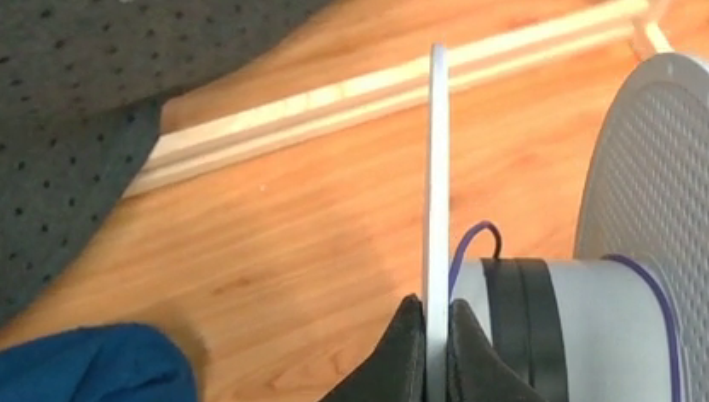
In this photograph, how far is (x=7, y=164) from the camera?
37.3 cm

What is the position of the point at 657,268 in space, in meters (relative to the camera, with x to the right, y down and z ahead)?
(0.078, 0.017, 0.181)

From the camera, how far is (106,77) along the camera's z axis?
349 millimetres

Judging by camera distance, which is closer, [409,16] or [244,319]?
[244,319]

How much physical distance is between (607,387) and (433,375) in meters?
0.08

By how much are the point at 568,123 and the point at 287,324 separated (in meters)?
0.25

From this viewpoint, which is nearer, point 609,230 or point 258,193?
point 609,230

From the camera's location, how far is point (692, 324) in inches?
6.19

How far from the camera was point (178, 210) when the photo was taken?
0.50 meters

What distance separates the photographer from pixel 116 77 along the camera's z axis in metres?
0.36

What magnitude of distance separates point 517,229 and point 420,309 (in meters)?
0.37

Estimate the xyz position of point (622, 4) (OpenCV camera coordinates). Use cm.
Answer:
(19.6, -14.4, 52.0)

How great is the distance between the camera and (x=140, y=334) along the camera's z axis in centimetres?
40.1

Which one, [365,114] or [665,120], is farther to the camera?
[365,114]

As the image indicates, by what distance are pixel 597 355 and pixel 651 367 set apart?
1.3 cm

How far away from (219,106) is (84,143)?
12.1cm

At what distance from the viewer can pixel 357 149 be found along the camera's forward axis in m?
0.52

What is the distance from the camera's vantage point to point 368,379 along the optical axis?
0.326ft

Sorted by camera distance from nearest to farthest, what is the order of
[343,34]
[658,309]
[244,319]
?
[658,309], [244,319], [343,34]

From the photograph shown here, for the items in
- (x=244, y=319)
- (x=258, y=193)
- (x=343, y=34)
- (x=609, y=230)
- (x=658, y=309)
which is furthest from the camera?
(x=343, y=34)

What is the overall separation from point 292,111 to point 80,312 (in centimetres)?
17.8

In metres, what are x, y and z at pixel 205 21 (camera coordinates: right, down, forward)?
(-0.076, -0.094, 0.397)

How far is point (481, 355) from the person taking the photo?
10.8 cm
